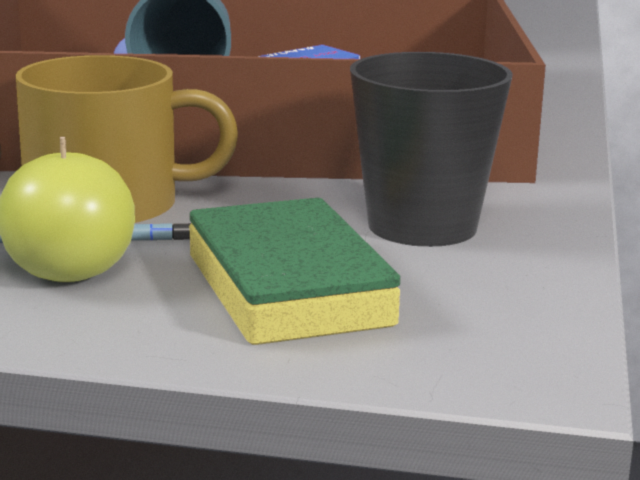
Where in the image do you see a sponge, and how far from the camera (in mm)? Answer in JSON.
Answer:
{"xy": [293, 270], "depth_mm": 594}

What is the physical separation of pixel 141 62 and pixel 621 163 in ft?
4.772

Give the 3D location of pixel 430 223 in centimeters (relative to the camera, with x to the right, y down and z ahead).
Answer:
(5.9, -0.9, 68.9)

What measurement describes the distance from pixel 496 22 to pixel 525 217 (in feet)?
0.864

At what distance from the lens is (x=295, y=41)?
3.367ft

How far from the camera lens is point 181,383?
0.545 m

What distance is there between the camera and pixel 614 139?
207.4 cm

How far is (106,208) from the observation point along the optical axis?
24.27 inches

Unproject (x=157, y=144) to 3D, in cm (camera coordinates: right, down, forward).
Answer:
(-9.1, -5.3, 71.7)

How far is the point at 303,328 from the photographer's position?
0.583 m

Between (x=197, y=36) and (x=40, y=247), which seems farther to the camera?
(x=197, y=36)

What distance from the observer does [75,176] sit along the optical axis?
61.5 cm

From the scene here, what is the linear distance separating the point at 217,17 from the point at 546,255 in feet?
1.146

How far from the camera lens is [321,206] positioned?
67.6cm

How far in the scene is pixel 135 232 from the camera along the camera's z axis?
0.691 m

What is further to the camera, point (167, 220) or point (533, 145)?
point (533, 145)

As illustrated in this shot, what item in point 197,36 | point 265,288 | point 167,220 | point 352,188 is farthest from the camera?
point 197,36

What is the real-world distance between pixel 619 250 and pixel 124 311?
163.8cm
